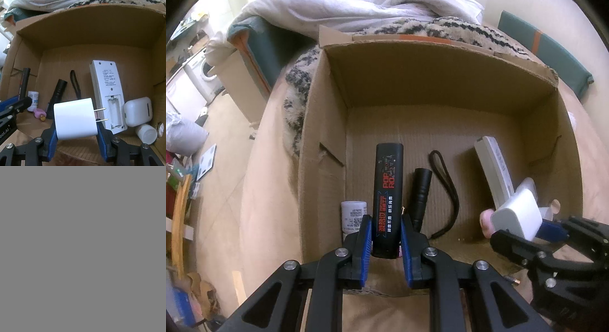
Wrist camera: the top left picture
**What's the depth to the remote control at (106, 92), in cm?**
14.6 centimetres

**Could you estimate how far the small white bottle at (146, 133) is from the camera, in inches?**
4.1 inches

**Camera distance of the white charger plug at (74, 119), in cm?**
9.1 centimetres

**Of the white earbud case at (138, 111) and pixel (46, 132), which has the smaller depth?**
pixel (46, 132)

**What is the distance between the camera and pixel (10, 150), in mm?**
48 millimetres

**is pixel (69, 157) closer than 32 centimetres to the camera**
yes

